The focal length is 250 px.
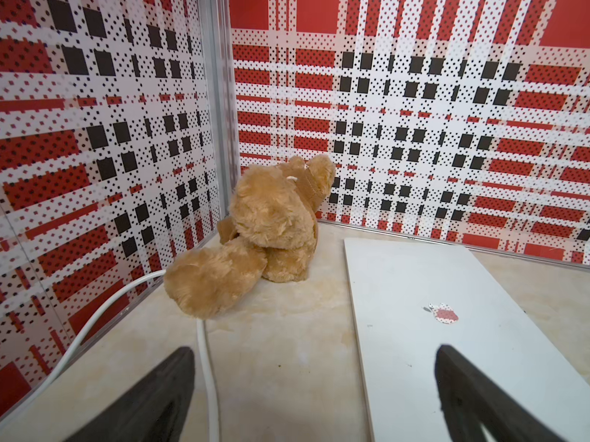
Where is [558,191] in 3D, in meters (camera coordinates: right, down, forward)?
(0.476, -0.049, 0.416)

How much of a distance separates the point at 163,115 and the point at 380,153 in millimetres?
372

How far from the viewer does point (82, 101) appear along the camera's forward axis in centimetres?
27.7

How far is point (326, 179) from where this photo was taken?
35.0 cm

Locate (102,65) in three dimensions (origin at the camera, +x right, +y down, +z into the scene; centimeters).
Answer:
(-21.2, -16.1, 28.9)

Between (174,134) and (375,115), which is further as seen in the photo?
(375,115)

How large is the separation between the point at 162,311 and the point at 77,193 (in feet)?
0.50

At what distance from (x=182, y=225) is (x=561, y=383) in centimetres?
52.4

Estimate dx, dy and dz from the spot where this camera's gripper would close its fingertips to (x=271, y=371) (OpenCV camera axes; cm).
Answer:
(-2.9, 8.5, 14.6)

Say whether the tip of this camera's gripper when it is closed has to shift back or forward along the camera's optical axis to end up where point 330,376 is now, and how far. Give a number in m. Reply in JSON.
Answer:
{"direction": "forward", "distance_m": 0.140}

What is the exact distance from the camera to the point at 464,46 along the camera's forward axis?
1.215ft

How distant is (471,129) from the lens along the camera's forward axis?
0.41m

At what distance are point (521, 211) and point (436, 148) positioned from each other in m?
0.20

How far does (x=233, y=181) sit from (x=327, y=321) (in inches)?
14.41

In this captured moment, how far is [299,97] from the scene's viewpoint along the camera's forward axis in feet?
1.52

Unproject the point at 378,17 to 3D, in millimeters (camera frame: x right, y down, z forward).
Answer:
(133, -304, 383)

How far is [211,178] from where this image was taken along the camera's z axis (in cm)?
52.4

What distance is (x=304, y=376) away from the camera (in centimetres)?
23.6

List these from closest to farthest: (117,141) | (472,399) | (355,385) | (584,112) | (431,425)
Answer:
1. (472,399)
2. (431,425)
3. (355,385)
4. (117,141)
5. (584,112)

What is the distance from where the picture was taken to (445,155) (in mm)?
442

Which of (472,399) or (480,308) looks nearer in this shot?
(472,399)

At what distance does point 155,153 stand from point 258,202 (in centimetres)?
25.3

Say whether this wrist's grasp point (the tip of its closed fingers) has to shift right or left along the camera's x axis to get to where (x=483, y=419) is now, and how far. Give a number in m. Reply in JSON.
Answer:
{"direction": "right", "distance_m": 0.046}

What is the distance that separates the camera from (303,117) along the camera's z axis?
1.567 ft

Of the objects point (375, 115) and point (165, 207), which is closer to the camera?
point (165, 207)

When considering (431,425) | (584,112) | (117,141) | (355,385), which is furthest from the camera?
(584,112)

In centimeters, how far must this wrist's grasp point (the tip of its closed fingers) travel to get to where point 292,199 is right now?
14.5
